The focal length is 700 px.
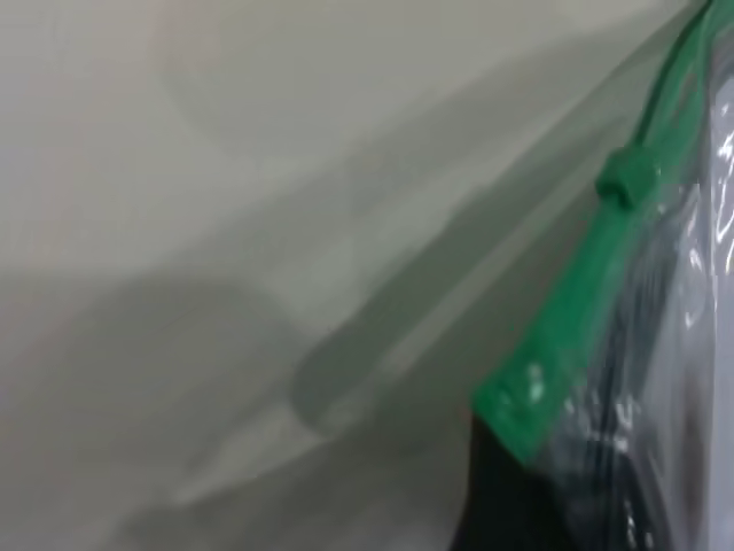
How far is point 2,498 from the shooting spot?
119 mm
